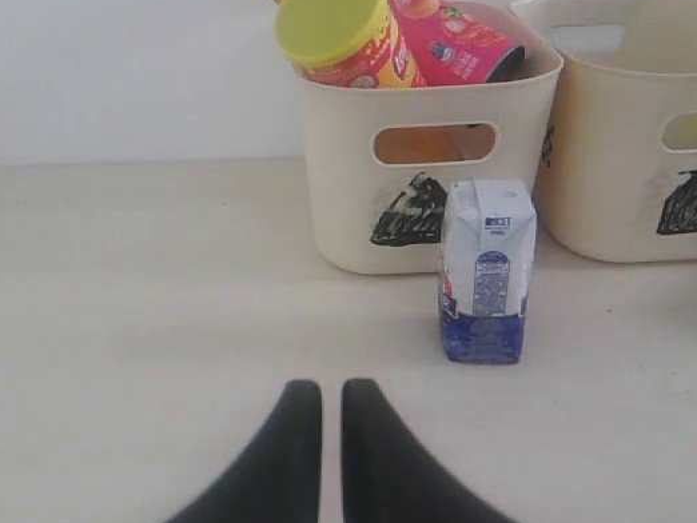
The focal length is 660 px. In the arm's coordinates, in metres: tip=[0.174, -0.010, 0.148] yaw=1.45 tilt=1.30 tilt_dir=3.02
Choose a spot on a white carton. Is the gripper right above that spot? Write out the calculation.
White carton: at (489, 220)
Going straight down, the gripper lands: below the image
Error right in the image ≈ 0.079 m
Error up in the image ≈ 0.218 m
Image right, in the arm's axes = (cos(yaw), sin(yaw)) = (cos(1.45), sin(1.45)) = (0.121, 0.993)
Image up, in the arm's axes = (-sin(yaw), cos(yaw)) = (-0.993, 0.121)
Move = error right × image right + error up × image up = 0.079 × (0.121, 0.993) + 0.218 × (-0.993, 0.121) = (-0.207, 0.105) m
Target = tip + move = (0.174, -0.010) + (-0.207, 0.105) = (-0.033, 0.095) m
Length of the move = √((-0.207)² + 0.105²) = 0.232 m
Lined up (within 0.02 m)? 0.232 ≥ 0.02, so no
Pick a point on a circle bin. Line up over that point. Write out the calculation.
Circle bin: at (377, 207)
Going straight down, the gripper lands: below the image
Error right in the image ≈ 0.027 m
Error up in the image ≈ 0.309 m
Image right, in the arm's axes = (cos(yaw), sin(yaw)) = (cos(1.45), sin(1.45)) = (0.121, 0.993)
Image up, in the arm's axes = (-sin(yaw), cos(yaw)) = (-0.993, 0.121)
Move = error right × image right + error up × image up = 0.027 × (0.121, 0.993) + 0.309 × (-0.993, 0.121) = (-0.304, 0.064) m
Target = tip + move = (0.174, -0.010) + (-0.304, 0.064) = (-0.130, 0.054) m
Length of the move = √((-0.304)² + 0.064²) = 0.311 m
Already lined up (within 0.02 m)? 0.311 ≥ 0.02, so no
